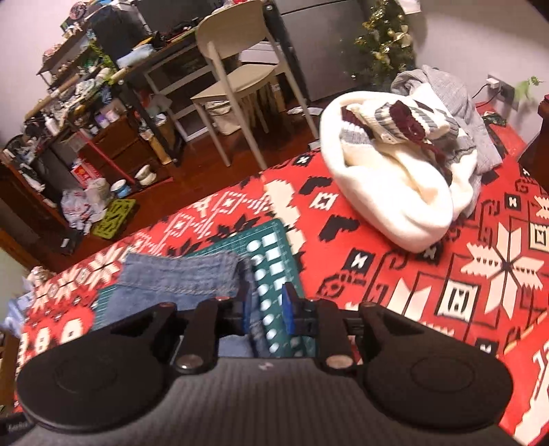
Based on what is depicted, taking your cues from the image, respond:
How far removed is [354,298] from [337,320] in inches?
5.42

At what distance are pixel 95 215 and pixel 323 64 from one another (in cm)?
196.3

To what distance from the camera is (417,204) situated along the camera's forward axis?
15.6cm

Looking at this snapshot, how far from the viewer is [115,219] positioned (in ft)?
4.728

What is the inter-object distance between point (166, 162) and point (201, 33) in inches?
45.53

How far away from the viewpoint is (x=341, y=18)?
106.9 cm

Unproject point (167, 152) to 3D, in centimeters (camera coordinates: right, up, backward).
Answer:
(-63.4, 47.8, -153.3)

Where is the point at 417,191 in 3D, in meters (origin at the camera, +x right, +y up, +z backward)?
(0.111, 0.024, -0.161)

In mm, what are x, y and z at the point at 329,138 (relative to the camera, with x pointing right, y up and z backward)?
(55, 73, -203)

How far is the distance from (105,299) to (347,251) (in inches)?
13.31

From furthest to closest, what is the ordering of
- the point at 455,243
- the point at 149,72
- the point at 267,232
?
the point at 149,72 → the point at 267,232 → the point at 455,243

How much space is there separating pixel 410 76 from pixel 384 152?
187mm

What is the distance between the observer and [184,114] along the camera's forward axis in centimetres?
168.8

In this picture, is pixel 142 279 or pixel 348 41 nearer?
pixel 142 279

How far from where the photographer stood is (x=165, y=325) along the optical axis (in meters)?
0.072

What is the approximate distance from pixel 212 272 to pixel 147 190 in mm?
1581

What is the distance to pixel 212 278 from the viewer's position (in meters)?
0.233

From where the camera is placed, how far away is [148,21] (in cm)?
121.3

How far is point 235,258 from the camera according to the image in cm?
23.4

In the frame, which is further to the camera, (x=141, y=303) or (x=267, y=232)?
(x=267, y=232)

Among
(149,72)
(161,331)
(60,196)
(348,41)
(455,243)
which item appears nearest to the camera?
(161,331)

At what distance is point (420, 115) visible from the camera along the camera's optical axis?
0.541 ft

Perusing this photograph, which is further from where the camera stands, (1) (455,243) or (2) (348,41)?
(2) (348,41)
